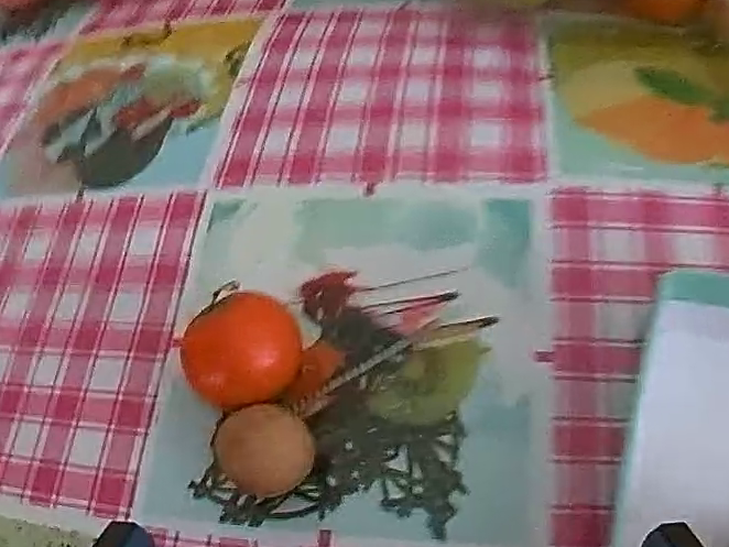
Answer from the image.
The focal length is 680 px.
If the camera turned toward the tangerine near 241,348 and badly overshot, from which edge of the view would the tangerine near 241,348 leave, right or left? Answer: right
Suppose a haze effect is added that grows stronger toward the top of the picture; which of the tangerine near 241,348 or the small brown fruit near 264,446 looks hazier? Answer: the tangerine
